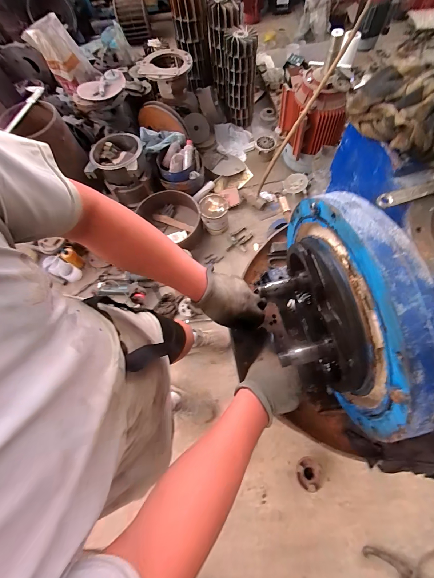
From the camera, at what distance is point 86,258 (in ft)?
6.196

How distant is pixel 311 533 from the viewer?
1341 millimetres

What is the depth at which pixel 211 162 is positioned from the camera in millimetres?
1868

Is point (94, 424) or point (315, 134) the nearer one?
point (94, 424)

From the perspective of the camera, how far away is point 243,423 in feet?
1.507

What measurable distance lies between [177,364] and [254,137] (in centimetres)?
182.2

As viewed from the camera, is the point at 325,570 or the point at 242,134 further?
the point at 242,134

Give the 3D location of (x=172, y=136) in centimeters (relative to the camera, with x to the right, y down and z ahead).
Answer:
(-29.2, -106.0, 174.4)

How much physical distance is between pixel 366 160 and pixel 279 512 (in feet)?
5.052

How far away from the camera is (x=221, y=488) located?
16.07 inches

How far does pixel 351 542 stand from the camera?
4.336 ft

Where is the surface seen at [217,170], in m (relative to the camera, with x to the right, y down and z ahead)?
(0.012, -0.873, 1.852)

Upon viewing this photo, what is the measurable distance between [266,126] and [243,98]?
33.1 centimetres

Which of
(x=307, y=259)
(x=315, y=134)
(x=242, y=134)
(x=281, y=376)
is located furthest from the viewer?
(x=242, y=134)

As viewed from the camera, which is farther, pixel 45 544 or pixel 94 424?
pixel 94 424

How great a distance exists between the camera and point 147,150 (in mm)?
1758

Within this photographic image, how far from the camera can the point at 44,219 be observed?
0.347 metres

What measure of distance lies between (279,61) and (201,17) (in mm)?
743

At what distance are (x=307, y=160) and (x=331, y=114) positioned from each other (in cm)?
31.8

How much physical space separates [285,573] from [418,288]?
1.574 m

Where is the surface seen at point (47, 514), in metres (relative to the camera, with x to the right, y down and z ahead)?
(-0.131, 0.171, 0.253)

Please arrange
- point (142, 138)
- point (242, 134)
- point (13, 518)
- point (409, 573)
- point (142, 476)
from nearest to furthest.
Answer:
point (13, 518)
point (142, 476)
point (409, 573)
point (142, 138)
point (242, 134)

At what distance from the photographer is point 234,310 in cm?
52.8
